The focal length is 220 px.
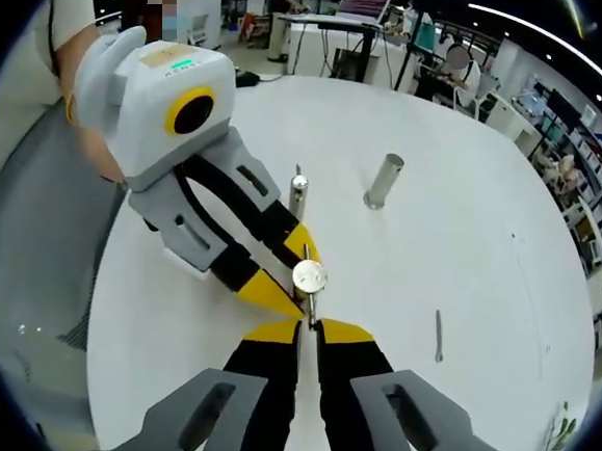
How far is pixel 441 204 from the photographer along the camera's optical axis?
25.8cm

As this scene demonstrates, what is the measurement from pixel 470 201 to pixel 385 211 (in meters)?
0.178

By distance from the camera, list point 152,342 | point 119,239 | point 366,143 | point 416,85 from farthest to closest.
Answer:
1. point 416,85
2. point 366,143
3. point 119,239
4. point 152,342

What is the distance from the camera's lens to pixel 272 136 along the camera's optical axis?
0.295m

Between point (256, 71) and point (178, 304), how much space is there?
3076mm

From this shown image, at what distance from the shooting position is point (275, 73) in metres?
2.315

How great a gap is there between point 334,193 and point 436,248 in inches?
5.29

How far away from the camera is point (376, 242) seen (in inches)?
8.38

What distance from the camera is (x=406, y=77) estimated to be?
1.537 m

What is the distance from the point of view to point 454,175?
304 mm

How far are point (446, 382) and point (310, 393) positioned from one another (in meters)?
0.132

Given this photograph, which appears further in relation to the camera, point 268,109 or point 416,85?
point 416,85

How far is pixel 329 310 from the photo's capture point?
6.77 inches

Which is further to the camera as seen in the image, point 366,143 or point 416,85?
point 416,85

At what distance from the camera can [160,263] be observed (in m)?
0.175

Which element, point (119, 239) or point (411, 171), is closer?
point (119, 239)

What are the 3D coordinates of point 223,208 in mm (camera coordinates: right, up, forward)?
(-81, 18, 218)

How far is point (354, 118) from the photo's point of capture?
0.353 metres

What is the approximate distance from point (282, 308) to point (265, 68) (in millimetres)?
3239

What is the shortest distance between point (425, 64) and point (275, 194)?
3.239 meters

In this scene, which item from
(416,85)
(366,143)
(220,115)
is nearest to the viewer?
(220,115)

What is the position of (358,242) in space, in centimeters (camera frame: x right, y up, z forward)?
(5.6, -1.7, 21.1)

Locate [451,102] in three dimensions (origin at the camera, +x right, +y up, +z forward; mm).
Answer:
(1476, 1205, 1530)
